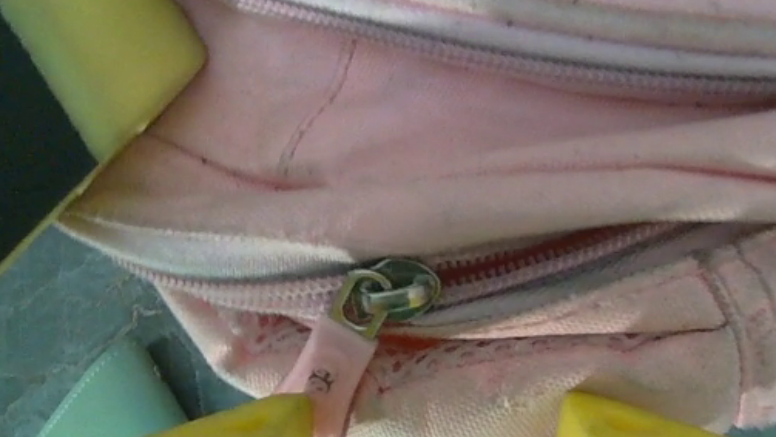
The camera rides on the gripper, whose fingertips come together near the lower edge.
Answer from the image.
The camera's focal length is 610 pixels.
Estimate the gripper-frame move that brings the fingertips to the metal zip slider at pixel (384, 289). I need it in cm. Reply in plain English.
=> Roughly 0.8 cm left, 1.7 cm up and 1.0 cm forward.
